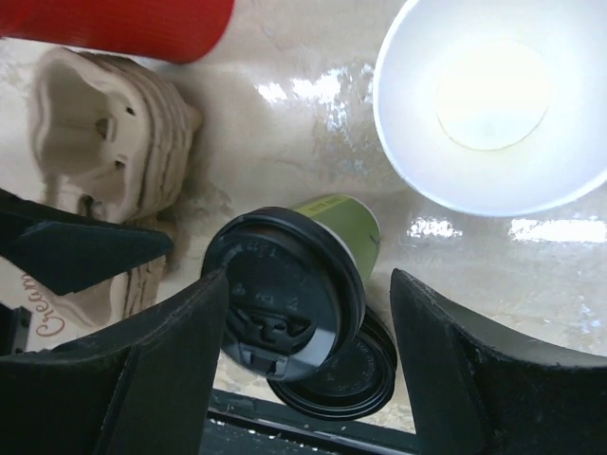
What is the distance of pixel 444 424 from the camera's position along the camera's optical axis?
0.288 ft

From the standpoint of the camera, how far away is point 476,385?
70 millimetres

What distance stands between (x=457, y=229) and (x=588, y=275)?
0.081 m

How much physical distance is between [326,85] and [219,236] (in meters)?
0.139

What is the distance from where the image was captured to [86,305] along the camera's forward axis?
315 millimetres

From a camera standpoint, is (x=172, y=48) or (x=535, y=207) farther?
(x=172, y=48)

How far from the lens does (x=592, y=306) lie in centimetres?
23.3

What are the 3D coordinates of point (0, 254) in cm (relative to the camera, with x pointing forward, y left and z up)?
(19.5, 16.5, -1.1)

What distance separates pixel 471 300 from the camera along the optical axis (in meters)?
0.261

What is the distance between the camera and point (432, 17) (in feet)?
0.468

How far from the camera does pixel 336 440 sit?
353 mm

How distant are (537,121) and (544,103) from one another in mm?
10

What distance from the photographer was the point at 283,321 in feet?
0.583

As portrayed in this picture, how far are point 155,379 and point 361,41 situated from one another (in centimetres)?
23.2

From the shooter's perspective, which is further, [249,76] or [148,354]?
[249,76]

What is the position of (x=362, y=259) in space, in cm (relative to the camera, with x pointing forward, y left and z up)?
(20.4, -2.8, -1.4)

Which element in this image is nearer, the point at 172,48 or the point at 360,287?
the point at 360,287

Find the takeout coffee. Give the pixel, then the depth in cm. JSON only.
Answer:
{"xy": [285, 289], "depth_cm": 17.1}
